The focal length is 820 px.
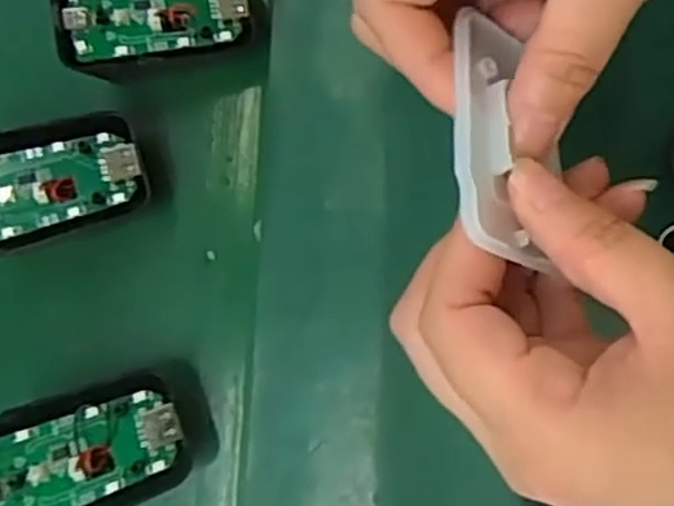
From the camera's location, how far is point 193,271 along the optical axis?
1.125 ft

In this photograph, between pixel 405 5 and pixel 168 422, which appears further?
pixel 168 422

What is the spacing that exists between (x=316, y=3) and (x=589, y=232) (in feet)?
0.610

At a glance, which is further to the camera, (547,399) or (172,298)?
(172,298)

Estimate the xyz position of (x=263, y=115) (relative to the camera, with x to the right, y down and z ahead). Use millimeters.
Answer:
(-30, -57, 343)

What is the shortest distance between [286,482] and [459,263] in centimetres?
15.6

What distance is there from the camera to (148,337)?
0.346 meters

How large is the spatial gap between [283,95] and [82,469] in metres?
0.152

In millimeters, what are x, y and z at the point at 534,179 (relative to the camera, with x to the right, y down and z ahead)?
(49, -18, 198)

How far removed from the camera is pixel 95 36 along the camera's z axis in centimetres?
31.8

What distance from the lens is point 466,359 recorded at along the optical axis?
0.181m

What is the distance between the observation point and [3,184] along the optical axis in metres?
0.324

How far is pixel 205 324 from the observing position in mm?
341

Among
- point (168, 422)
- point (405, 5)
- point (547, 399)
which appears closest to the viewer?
point (547, 399)

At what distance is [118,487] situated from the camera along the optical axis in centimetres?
31.6

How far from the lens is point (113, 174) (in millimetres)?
327

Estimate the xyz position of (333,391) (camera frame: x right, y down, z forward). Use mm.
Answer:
(0, 50, 318)

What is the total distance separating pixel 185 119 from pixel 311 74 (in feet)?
0.178

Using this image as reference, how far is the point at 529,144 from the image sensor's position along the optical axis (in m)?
0.204

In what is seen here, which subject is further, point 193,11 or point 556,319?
point 193,11

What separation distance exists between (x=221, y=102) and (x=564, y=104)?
180 mm

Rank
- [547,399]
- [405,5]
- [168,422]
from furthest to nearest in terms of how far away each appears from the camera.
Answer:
1. [168,422]
2. [405,5]
3. [547,399]

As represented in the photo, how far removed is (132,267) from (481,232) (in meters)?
0.195
